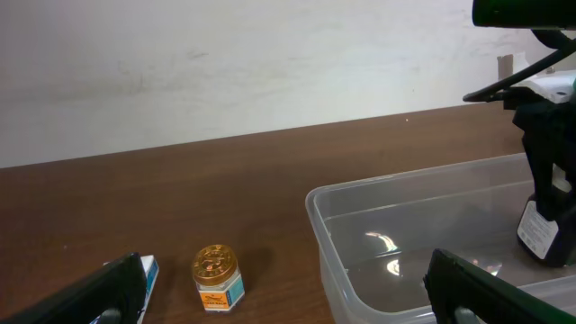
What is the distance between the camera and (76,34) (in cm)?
48.8

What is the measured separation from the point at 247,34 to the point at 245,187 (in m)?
0.29

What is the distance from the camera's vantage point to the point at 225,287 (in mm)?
251

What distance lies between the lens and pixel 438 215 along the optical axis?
0.30m

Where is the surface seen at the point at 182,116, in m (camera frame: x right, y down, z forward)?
(-0.213, -0.092, 0.582)

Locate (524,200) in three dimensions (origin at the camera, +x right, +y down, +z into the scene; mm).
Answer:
(252, 40, 310)

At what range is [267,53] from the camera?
1.835 feet

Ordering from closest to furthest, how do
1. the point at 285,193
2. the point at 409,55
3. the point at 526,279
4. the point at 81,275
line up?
1. the point at 526,279
2. the point at 81,275
3. the point at 285,193
4. the point at 409,55

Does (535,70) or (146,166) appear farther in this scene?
(146,166)

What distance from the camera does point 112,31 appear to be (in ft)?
1.62

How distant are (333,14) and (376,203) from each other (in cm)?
42.1

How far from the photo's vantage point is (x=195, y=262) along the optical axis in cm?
25.8

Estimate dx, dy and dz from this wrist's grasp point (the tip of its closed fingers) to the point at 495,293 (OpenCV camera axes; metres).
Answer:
(0.048, -0.004, -0.030)

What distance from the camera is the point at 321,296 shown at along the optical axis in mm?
276

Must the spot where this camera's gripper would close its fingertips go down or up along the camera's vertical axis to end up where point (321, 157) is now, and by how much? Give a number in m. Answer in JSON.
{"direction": "up", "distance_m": 0.044}

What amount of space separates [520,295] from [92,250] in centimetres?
41.3

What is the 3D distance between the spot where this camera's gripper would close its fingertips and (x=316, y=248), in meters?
0.24

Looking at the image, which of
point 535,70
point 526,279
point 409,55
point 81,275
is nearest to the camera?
point 535,70

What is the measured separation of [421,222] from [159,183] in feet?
1.28

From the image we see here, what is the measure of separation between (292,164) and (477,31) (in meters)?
0.50

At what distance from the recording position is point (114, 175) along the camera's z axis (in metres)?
0.51

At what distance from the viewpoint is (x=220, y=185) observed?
0.46 meters

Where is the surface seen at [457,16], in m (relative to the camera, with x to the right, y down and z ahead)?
(0.347, -0.301, 0.595)

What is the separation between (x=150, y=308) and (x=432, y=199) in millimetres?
292

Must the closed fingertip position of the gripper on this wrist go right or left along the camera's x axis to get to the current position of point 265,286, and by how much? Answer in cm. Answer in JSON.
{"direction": "left", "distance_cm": 2.3}

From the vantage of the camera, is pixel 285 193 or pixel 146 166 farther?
pixel 146 166

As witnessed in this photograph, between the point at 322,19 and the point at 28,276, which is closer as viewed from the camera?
the point at 28,276
